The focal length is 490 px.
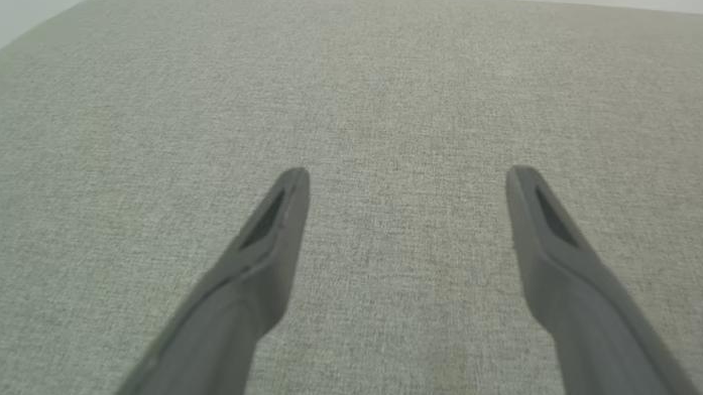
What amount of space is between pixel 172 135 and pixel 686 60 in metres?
0.334

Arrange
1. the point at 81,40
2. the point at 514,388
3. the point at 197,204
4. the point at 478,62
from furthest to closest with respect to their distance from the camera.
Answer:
the point at 81,40
the point at 478,62
the point at 197,204
the point at 514,388

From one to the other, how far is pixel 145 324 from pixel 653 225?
21.4 centimetres

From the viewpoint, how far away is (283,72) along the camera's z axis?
0.307 m

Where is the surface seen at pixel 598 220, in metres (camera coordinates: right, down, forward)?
(0.111, 0.010, 0.209)

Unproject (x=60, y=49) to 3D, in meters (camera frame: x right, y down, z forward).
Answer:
(-0.212, -0.108, 0.366)

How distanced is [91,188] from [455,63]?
0.217 meters

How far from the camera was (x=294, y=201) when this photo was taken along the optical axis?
0.097m

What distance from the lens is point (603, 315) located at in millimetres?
70

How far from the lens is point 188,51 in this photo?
34.0 cm

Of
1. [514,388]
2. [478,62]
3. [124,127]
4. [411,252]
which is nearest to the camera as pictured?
[514,388]

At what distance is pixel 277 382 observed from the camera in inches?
6.94

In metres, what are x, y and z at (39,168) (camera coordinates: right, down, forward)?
(-0.155, -0.015, 0.256)

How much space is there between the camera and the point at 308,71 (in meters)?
0.308

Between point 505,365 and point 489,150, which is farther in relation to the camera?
point 489,150

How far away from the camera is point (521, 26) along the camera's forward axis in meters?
0.357

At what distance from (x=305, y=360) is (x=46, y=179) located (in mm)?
162

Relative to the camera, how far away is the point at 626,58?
31.1 centimetres

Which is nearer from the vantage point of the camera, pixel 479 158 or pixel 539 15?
pixel 479 158

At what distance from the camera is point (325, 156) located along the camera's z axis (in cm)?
24.7

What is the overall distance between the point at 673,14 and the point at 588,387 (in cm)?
44.6

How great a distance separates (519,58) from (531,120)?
7.5 cm
